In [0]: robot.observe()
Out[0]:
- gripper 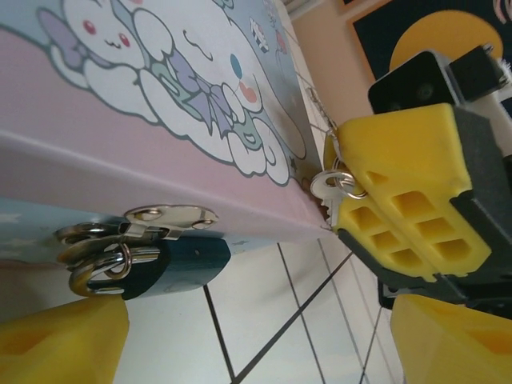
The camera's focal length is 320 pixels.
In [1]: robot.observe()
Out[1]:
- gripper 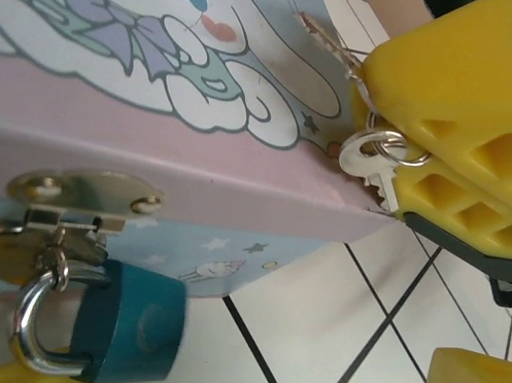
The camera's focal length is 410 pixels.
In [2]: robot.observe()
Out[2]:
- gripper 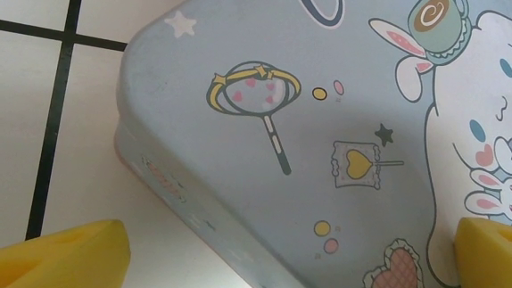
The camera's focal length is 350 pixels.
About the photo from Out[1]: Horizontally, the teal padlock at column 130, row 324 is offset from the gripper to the left.
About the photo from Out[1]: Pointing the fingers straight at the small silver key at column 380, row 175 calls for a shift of 3 centimeters to the right and 4 centimeters up.
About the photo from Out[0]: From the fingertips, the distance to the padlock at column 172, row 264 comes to 3 centimeters.
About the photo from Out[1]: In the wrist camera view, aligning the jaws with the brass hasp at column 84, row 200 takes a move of 3 centimeters to the left and 5 centimeters up.
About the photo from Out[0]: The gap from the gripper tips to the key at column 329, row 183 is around 5 centimeters.
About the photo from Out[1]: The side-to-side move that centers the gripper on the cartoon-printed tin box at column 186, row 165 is 1 centimeter to the left.
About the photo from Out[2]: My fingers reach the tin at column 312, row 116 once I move 1 centimeter to the right, 3 centimeters up and 0 centimeters forward.
